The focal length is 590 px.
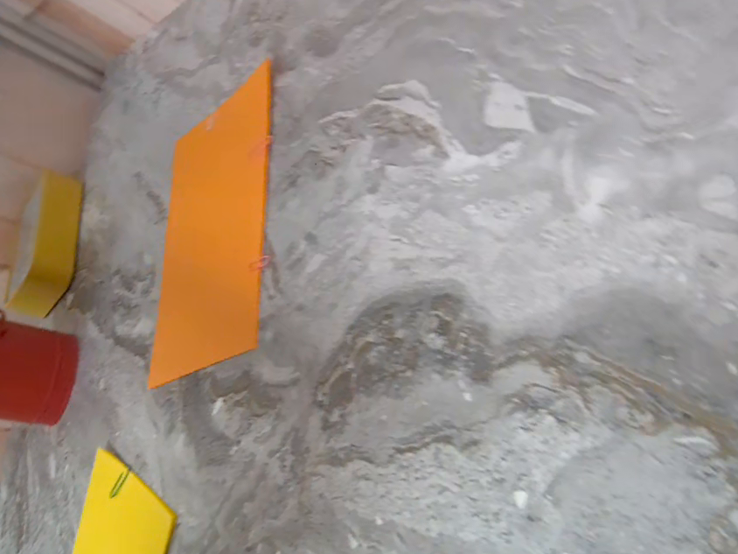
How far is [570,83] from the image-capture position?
25.0 centimetres

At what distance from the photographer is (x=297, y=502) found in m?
0.313

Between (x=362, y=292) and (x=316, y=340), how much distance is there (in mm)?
43

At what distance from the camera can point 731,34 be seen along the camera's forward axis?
0.201m

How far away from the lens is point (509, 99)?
0.274m

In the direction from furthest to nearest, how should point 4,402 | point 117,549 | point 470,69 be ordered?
point 4,402 → point 117,549 → point 470,69

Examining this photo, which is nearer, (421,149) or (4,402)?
(421,149)

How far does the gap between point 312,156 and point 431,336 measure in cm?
17.0

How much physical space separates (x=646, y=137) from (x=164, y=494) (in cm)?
37.9

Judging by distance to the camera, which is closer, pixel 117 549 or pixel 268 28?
pixel 117 549

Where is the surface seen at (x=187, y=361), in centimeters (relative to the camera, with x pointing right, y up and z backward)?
(-13.1, -6.0, -45.0)

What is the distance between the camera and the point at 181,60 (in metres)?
0.634

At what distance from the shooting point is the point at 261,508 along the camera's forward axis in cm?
33.5

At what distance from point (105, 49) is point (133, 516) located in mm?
583

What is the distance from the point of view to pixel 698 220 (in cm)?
19.1

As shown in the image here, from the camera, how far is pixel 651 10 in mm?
229

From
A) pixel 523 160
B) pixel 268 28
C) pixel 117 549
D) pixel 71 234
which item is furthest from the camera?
pixel 71 234

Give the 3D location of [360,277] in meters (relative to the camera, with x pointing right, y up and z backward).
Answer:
(-0.003, -0.001, -0.324)

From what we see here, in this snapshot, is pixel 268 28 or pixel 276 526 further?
pixel 268 28

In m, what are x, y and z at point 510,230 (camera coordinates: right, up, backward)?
(0.062, 0.019, -0.253)

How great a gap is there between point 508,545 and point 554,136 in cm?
15.8

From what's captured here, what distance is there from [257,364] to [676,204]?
26.4 centimetres

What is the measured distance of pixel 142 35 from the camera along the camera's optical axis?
75.7cm
